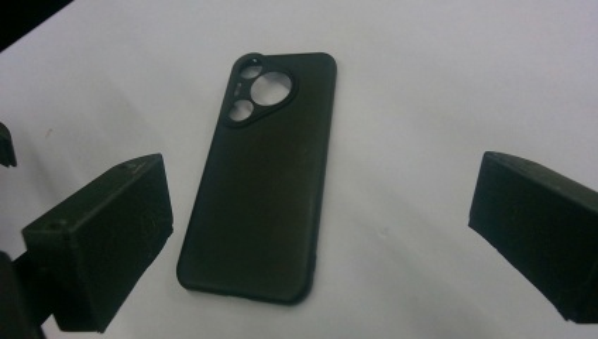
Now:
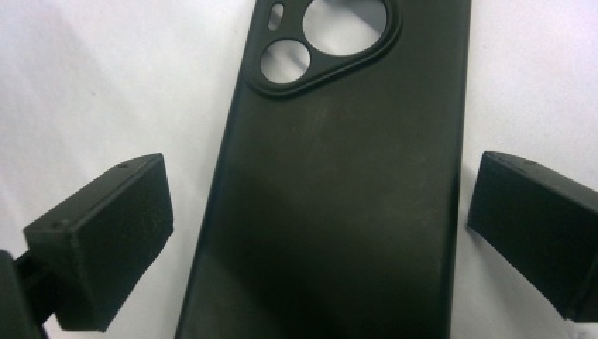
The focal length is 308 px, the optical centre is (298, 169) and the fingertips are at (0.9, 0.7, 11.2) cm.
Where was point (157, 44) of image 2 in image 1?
[176, 106]
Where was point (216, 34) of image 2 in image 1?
[208, 98]
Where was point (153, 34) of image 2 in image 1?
[173, 101]
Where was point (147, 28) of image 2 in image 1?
[170, 98]
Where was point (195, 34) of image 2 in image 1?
[196, 100]
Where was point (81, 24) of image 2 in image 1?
[133, 97]
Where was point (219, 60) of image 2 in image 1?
[209, 112]
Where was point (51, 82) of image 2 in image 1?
[116, 130]
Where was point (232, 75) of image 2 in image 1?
[214, 119]
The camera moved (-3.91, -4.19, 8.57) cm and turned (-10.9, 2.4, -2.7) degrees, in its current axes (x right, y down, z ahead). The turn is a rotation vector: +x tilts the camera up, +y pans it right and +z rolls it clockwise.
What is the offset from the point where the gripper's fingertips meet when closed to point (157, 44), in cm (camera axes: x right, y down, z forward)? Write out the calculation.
Same point in image 1: (176, 106)
Lens distortion: small, but the point shifts too little to triangulate reliably
Depth: about 13.2 cm
Right of the camera = (x - centre x) * depth / focal length = (157 - 298) * 13.2 / 308 = -6.0 cm
Down from the camera = (y - centre y) * depth / focal length = (44 - 169) * 13.2 / 308 = -5.4 cm
From the fingertips = (right, down, depth) - fingertips = (-6.0, -5.4, 13.2) - (0.9, 0.7, 11.2) = (-6.9, -6.1, 2.0) cm
Would the fingertips close on that exact spot? no
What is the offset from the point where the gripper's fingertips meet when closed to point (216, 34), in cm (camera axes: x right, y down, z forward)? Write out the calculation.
Same point in image 1: (208, 98)
Lens distortion: small
With the camera's turn undone = (208, 98) rotated by (10.9, -2.4, 2.7) degrees = (192, 26)
Shift in x = 192 - 216 = -24 px
Pixels from centre = 192 - 298 = -106 px
Depth = (focal length * move right - pixels from centre * move ahead) / shift = (308 * (-3.91) - (-106) * 8.57) / (-24) = (-1204.28 - (-908.42)) / (-24) = -295.86 / (-24) = 12.3 cm
Right of the camera = (x - centre x) * depth / focal length = (216 - 298) * 12.3 / 308 = -3.3 cm
Down from the camera = (y - centre y) * depth / focal length = (34 - 169) * 12.3 / 308 = -5.4 cm
From the fingertips = (right, down, depth) - fingertips = (-3.3, -5.4, 12.3) - (0.9, 0.7, 11.2) = (-4.2, -6.1, 1.1) cm
Would the fingertips close on that exact spot? no
